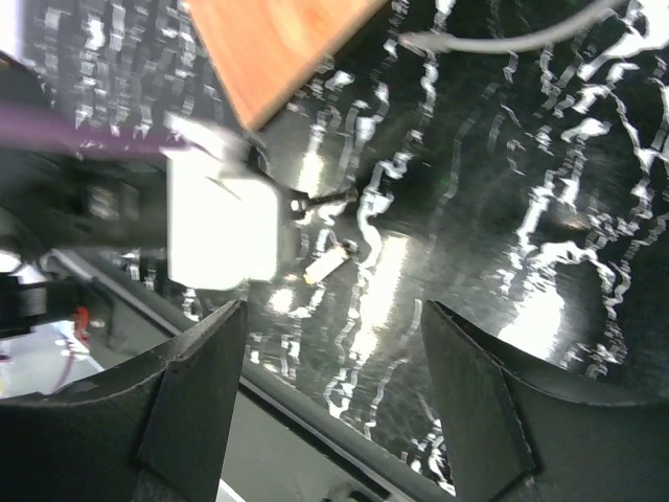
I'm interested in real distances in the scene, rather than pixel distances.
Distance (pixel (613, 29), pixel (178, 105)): 41 cm
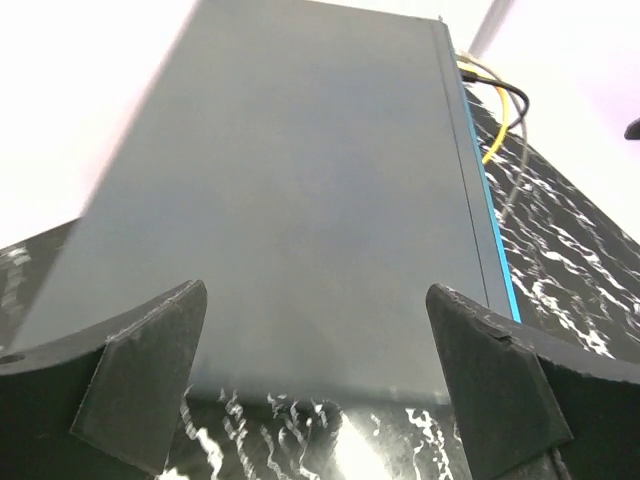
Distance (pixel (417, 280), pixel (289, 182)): 12 cm
